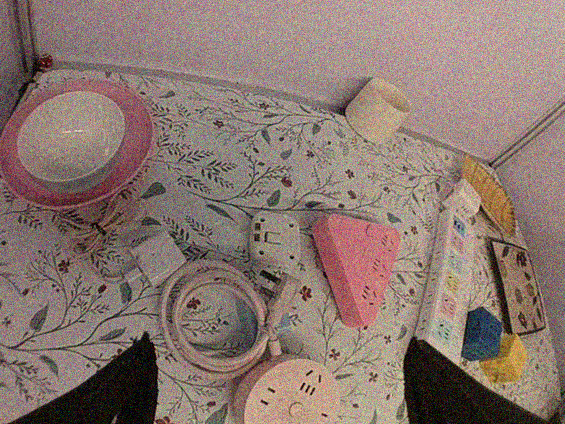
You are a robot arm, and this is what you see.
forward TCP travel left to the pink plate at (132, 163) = 9.0 in
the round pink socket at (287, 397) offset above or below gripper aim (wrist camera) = down 6.5 in
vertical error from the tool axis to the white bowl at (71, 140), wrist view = up 1.5 in
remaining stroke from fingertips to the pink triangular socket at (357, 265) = 8.3 in
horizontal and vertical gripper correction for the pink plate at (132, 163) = left 6.4 in, then up 0.1 in
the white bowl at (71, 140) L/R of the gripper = left
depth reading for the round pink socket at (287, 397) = 9.1 in
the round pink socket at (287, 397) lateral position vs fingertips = right 0.2 in
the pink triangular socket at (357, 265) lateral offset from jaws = right 3.5 in
